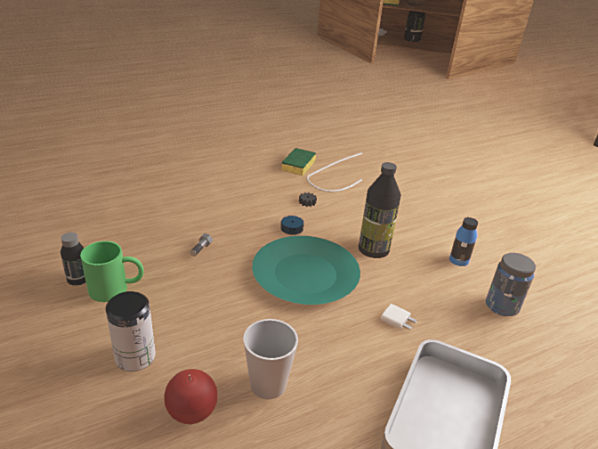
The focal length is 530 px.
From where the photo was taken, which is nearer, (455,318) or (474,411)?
(474,411)

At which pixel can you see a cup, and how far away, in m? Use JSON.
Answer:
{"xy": [270, 346], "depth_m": 0.855}

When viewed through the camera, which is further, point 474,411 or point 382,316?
point 382,316

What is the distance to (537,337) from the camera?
1.00m

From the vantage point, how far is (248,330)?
2.668ft

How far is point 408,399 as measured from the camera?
0.85m

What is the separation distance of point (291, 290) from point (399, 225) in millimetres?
360

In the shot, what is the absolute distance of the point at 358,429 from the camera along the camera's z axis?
804mm

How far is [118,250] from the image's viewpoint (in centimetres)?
99.0

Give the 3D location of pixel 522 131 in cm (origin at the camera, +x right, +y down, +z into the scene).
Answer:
(73.3, -30.5, 178.2)

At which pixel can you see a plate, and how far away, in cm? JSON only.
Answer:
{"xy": [306, 270], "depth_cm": 110.0}

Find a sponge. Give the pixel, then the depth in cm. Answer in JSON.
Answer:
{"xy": [298, 161], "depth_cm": 144.3}

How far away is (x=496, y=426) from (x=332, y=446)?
0.808 ft

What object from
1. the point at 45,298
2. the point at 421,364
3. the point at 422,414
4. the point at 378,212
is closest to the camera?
the point at 422,414

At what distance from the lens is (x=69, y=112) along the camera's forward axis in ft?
5.51

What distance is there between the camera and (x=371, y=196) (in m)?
1.09

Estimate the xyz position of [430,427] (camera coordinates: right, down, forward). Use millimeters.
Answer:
(198, 306, 815)

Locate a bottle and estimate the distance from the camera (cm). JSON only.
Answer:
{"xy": [464, 242], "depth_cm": 112.3}

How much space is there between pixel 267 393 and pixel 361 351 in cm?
19.7

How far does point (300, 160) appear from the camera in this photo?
1.45m

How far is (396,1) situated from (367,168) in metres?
1.30
